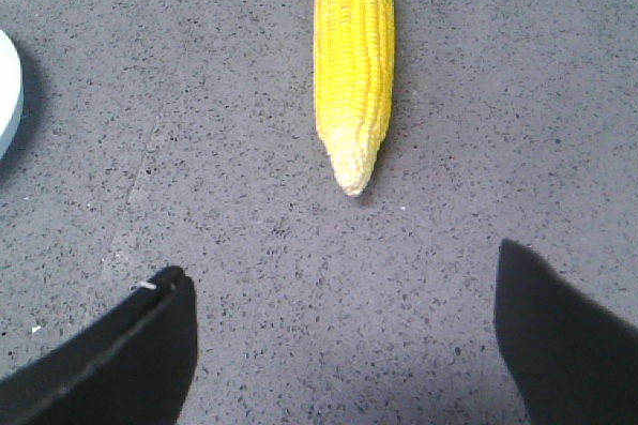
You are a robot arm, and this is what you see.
Input: Compute the distance along the gripper's forward axis from the finger tips to the corn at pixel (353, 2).
Output: about 8.8 in
Input: how far should the hand go to the side and up or down to be in front of the corn
Output: 0.2 in right / 1.8 in up
